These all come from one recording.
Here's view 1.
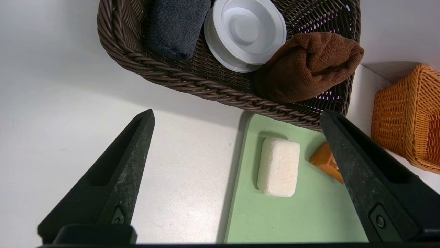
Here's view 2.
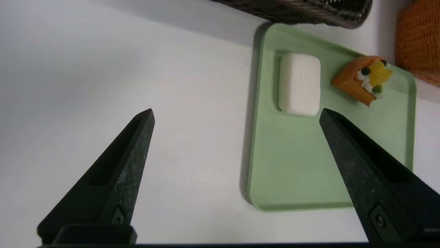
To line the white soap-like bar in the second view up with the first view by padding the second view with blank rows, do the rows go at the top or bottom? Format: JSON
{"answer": "top"}
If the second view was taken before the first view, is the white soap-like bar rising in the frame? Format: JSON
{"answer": "no"}
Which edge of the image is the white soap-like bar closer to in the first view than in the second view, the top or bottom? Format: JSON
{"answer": "bottom"}
